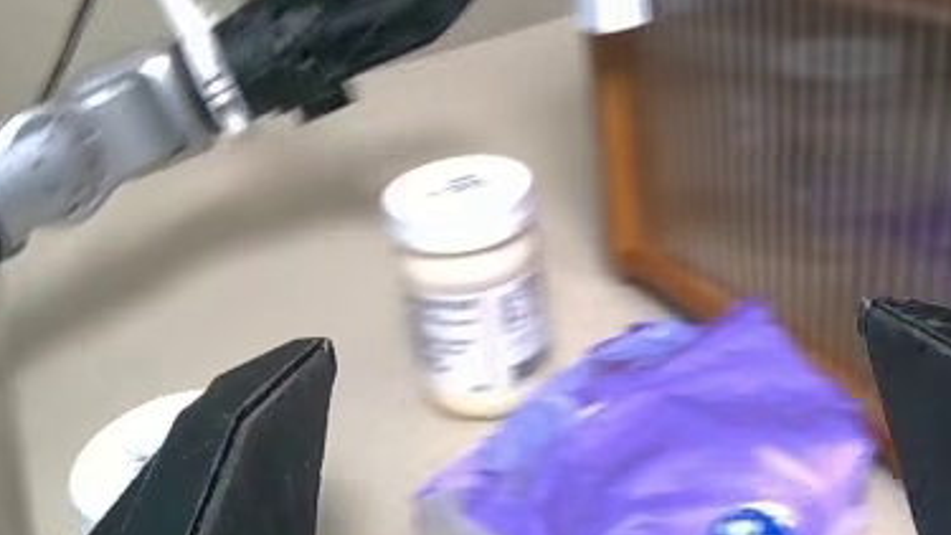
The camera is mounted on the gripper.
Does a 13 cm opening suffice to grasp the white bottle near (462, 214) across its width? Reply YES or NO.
YES.
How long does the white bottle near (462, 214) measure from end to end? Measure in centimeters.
10.3
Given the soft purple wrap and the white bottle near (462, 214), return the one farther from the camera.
white bottle
